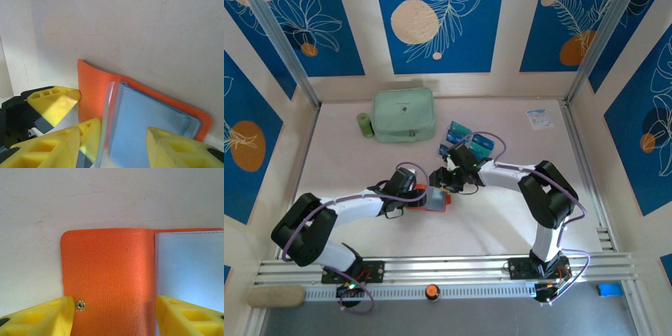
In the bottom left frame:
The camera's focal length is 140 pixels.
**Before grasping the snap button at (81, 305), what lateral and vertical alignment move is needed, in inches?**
0.9 inches to the left; 0.1 inches down

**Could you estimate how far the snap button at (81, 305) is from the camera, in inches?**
~3.7 inches

